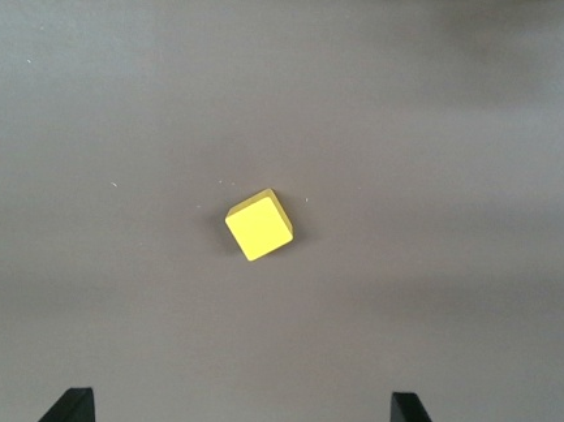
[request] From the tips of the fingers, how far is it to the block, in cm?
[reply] 32.1
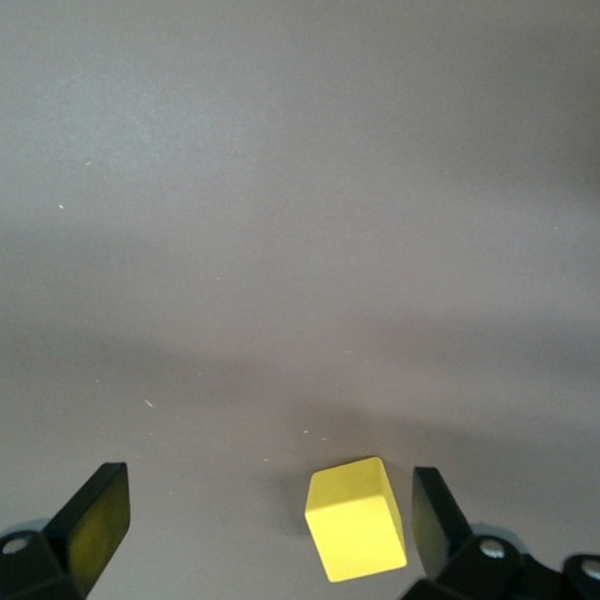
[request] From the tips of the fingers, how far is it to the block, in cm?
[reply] 14.1
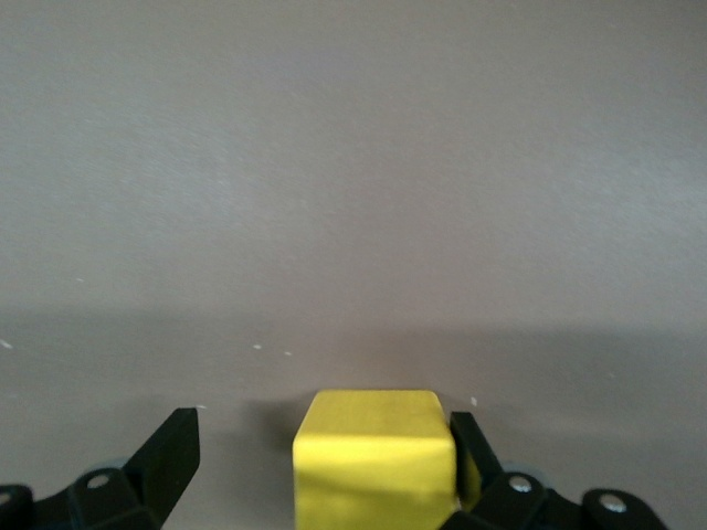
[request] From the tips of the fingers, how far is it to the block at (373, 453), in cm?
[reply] 4.3
